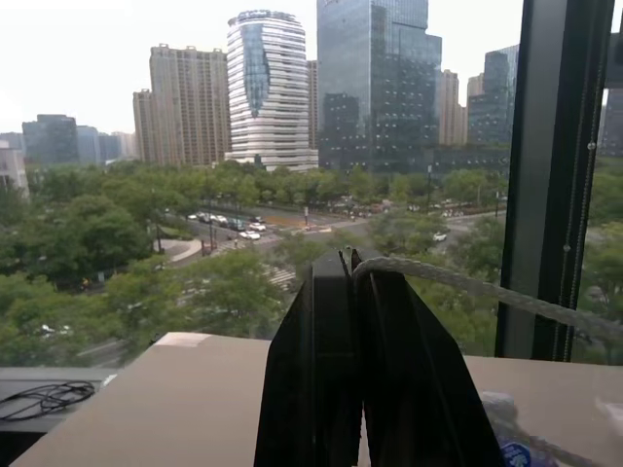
How far does the spot at 198,184 lie from the point of view of this shot (millimetres)? Reply in plain English. -> About 1110 millimetres from the camera.
How far does the spot at 76,202 lie from the point of view of this shot (millimetres)? Reply in plain English. -> About 1121 millimetres from the camera.
How far does the spot at 557,234 lie from the point of view of this shot (millimetres)? Reply in plain English. -> About 844 millimetres from the camera.
How far does the spot at 550,250 lie from the point of view of this shot (millimetres)? Reply in plain English. -> About 854 millimetres from the camera.
How far does the spot at 53,177 lie from the point of view of this shot (millimetres)? Reply in plain English. -> About 1108 millimetres from the camera.
How far does the spot at 168,260 lie from the point of view of this shot (millimetres)? Reply in plain English. -> About 1144 millimetres from the camera.
